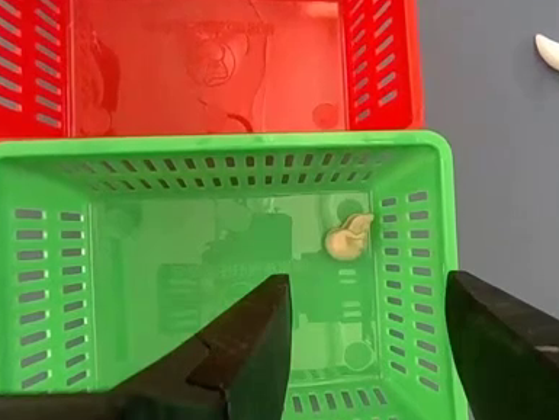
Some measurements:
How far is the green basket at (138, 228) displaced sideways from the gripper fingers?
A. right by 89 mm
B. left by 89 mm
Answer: B
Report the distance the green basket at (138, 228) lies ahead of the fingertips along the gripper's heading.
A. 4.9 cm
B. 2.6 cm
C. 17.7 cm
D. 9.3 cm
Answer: D
